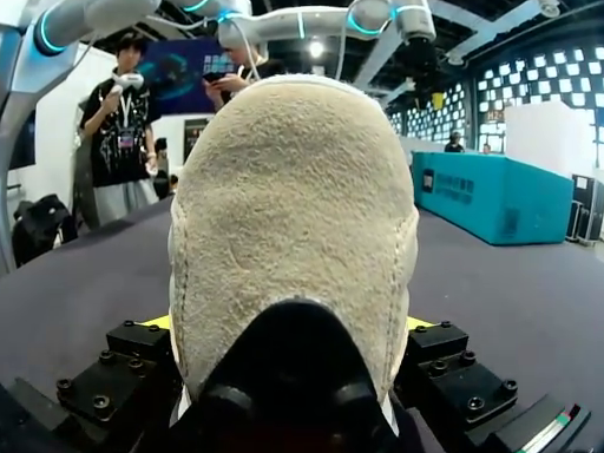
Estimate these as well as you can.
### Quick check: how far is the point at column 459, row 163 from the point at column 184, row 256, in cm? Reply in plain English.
The Euclidean distance from the point at column 459, row 163 to the point at column 184, row 256 measures 50.2 centimetres.

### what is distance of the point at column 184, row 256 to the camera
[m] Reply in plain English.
The z-distance from the camera to the point at column 184, row 256 is 0.059 metres.

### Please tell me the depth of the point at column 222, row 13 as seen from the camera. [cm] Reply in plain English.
In camera coordinates, the point at column 222, row 13 has a depth of 45.5 centimetres.

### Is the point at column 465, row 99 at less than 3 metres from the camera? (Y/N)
N

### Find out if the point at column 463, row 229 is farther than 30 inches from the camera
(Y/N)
N

